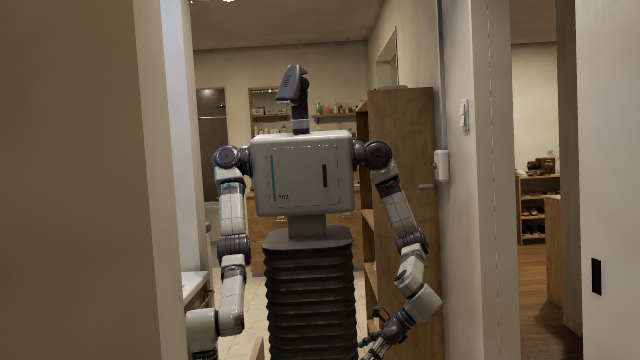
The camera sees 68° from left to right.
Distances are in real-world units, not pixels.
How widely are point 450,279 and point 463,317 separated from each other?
0.708ft

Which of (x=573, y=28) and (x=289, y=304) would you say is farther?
(x=573, y=28)

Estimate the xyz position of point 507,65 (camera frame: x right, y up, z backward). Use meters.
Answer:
(0.656, 0.401, -1.661)

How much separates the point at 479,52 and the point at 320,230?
0.839 meters

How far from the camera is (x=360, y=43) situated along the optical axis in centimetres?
509.0

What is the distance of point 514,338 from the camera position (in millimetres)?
1723

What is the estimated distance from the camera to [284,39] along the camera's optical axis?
4869 millimetres

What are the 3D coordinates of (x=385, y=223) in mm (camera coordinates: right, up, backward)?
(317, -210, -2293)

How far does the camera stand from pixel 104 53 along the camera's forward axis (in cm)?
78.4

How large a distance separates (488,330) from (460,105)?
0.852m

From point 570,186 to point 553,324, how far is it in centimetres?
94.4

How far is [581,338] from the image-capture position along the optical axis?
115.04 inches

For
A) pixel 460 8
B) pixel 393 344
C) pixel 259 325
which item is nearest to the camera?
pixel 393 344

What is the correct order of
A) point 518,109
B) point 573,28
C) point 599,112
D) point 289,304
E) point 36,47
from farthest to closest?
point 518,109 → point 573,28 → point 289,304 → point 599,112 → point 36,47

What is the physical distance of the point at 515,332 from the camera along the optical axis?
172.2 centimetres

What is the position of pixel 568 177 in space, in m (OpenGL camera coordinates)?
(1.564, 0.016, -2.986)

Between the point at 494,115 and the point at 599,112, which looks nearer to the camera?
the point at 599,112

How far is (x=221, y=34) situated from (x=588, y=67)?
4.004 m

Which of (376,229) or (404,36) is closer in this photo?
(376,229)

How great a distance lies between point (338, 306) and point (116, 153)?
1.003m

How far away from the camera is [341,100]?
513.0cm

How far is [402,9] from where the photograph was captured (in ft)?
9.717

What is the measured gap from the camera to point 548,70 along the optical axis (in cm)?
579.1
